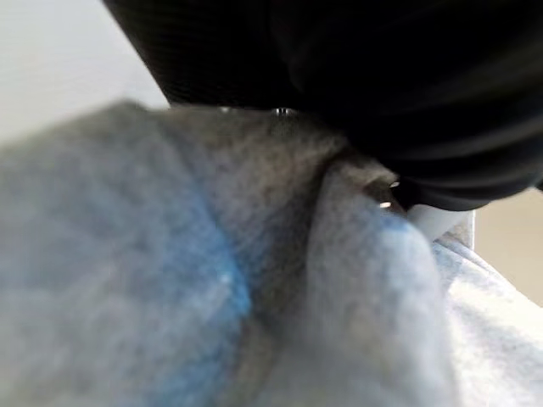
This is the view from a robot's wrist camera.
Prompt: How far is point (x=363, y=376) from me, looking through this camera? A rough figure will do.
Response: 7 cm.

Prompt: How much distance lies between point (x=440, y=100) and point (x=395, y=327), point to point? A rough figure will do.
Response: 6 cm.

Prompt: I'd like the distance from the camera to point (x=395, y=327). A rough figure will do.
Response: 7 cm.

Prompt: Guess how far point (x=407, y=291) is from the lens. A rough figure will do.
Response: 8 cm.

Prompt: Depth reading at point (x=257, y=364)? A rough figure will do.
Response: 8 cm.

